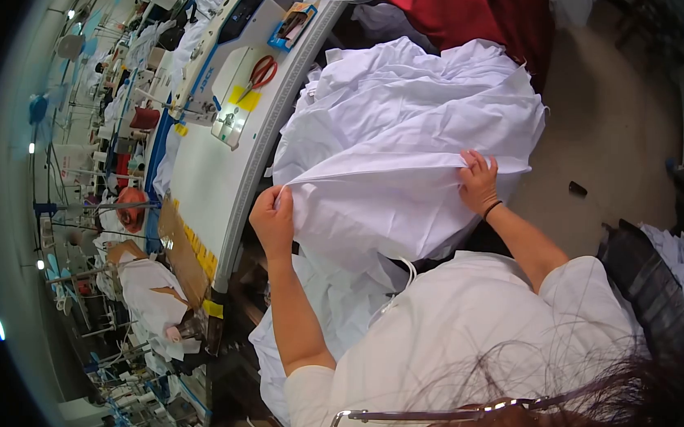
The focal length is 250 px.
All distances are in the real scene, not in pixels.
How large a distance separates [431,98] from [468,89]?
9.7cm

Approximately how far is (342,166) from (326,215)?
0.085 meters

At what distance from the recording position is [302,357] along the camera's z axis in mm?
360

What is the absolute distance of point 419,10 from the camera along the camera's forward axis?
617mm

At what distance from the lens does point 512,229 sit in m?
0.379

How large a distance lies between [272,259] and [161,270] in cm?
101.7

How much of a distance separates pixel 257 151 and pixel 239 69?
343 mm

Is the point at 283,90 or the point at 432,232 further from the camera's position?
the point at 283,90

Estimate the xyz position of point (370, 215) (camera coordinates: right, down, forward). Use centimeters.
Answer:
(5.0, 0.4, 43.5)

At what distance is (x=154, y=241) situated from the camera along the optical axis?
1271 millimetres

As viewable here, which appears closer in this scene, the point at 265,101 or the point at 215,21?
the point at 215,21

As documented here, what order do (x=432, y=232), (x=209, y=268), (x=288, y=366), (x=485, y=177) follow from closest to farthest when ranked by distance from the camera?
(x=288, y=366) → (x=485, y=177) → (x=432, y=232) → (x=209, y=268)

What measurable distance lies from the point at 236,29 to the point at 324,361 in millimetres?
799

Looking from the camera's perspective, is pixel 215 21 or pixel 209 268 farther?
pixel 209 268

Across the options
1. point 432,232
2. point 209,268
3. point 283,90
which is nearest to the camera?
point 432,232

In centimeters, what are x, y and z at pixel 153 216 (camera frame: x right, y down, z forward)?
(-115.2, 3.3, 121.2)

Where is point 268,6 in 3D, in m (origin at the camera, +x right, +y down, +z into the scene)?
(-0.229, -0.586, 0.518)

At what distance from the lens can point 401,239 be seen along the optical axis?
480mm

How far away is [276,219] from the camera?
35.4 centimetres

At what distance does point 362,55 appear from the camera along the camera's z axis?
1.864ft

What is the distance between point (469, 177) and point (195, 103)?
71.3 centimetres

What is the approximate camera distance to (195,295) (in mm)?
927

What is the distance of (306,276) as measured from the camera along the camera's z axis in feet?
2.761
